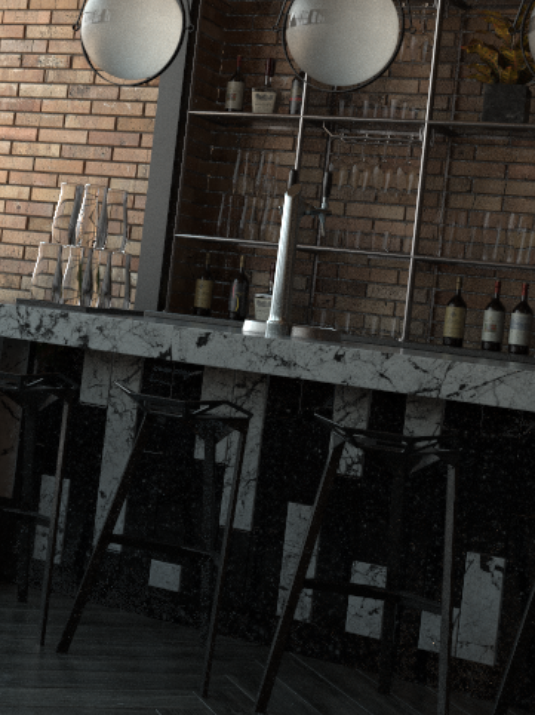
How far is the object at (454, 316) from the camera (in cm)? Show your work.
Endpoints: (459, 276), (453, 347)
True size ≈ 30.3 cm
Apparent size = sqrt((459 - 453)^2 + (347 - 276)^2) = 71 px
Focal length ≈ 1310 px
Depth = focal length * true size / apparent size = 1310 * 30.3 / 71 = 559.1 cm
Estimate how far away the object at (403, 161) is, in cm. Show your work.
Endpoints: (409, 135), (406, 194)
True size ≈ 25.1 cm
Apparent size = sqrt((409 - 406)^2 + (194 - 135)^2) = 59 px
Depth = focal length * true size / apparent size = 1310 * 25.1 / 59 = 557.3 cm
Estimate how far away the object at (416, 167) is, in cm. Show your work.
Endpoints: (418, 142), (411, 198)
True size ≈ 24.8 cm
Apparent size = sqrt((418 - 411)^2 + (198 - 142)^2) = 56 px
Depth = focal length * true size / apparent size = 1310 * 24.8 / 56 = 580.1 cm
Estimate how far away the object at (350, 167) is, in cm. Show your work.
Endpoints: (353, 143), (347, 189)
True size ≈ 21.0 cm
Apparent size = sqrt((353 - 347)^2 + (189 - 143)^2) = 46 px
Depth = focal length * true size / apparent size = 1310 * 21.0 / 46 = 598.0 cm
